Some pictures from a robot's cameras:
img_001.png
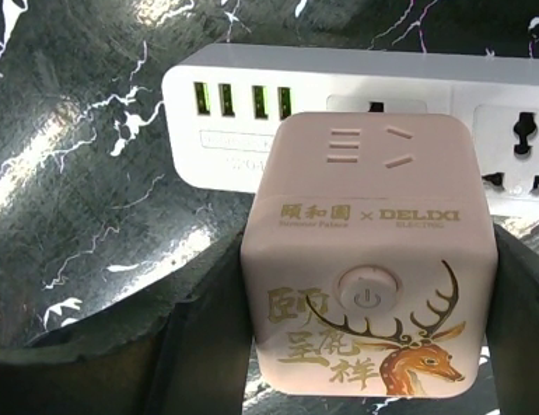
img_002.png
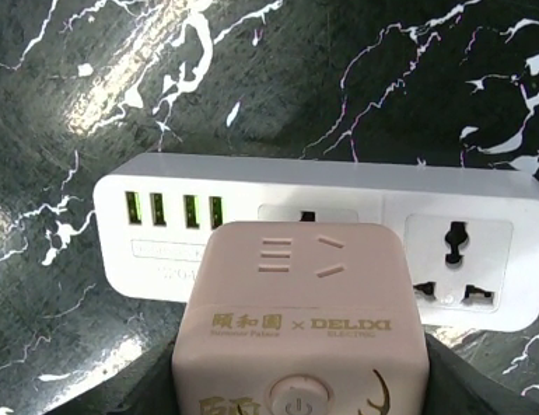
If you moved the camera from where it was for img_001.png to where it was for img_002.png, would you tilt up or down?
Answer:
up
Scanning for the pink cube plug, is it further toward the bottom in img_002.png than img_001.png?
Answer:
yes
